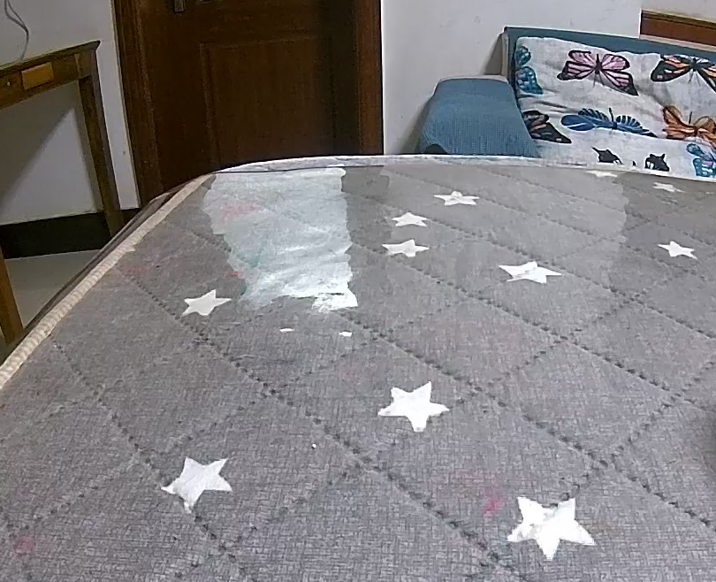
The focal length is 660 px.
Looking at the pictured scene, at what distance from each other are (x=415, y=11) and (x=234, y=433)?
189.1 centimetres

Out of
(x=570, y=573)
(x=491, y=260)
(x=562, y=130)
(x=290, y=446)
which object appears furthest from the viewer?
(x=562, y=130)

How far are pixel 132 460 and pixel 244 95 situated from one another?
88.03 inches

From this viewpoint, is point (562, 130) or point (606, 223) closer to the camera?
point (606, 223)

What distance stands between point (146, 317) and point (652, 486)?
0.744 ft

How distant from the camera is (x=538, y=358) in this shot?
241 millimetres

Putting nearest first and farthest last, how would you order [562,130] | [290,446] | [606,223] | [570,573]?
[570,573] < [290,446] < [606,223] < [562,130]

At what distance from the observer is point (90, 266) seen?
0.366 metres

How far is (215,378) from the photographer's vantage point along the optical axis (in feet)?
0.797

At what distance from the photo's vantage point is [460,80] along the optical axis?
1765mm

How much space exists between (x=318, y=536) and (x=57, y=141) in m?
2.335

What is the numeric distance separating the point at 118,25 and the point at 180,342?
2073 millimetres

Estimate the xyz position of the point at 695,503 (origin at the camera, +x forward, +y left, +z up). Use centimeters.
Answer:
(16.5, -9.8, -5.9)

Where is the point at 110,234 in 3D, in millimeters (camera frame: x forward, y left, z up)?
(2249, 886, 230)

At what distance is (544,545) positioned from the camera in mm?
158

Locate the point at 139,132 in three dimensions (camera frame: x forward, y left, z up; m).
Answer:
(2.116, 0.744, 0.563)

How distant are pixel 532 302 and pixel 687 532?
14.2 centimetres

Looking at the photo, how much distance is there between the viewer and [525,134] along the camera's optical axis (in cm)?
124.1

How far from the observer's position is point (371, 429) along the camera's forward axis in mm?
208

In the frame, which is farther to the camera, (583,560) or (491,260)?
(491,260)

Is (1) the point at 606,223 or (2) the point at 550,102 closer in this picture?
(1) the point at 606,223

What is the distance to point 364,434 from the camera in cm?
20.6

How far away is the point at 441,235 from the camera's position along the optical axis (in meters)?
0.358
